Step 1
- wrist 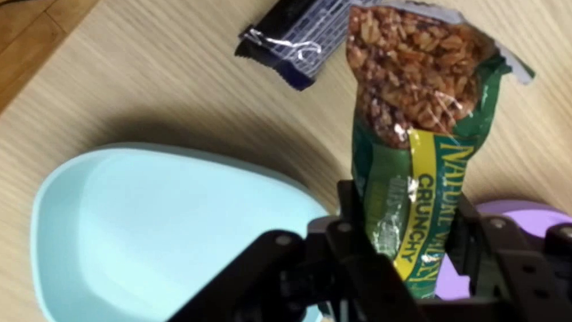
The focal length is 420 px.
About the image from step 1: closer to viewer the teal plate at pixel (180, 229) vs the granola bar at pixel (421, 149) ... the granola bar
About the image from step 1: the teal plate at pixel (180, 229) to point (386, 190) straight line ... 19 cm
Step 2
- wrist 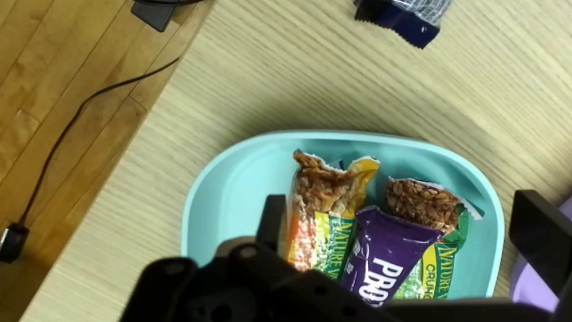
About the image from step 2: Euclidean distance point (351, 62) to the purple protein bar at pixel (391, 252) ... 11 cm
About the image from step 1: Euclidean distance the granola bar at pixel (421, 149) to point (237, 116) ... 14 cm
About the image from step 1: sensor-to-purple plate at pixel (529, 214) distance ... 24 cm
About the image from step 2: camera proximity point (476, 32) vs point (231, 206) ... point (476, 32)
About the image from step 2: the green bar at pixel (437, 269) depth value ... 24 cm
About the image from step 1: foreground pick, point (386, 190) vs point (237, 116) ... point (386, 190)
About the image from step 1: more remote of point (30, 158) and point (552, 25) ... point (30, 158)
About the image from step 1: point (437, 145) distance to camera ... 12 cm
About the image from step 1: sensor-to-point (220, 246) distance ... 30 cm
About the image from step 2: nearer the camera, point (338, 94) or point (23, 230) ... point (338, 94)
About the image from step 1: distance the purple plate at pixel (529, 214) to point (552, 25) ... 11 cm
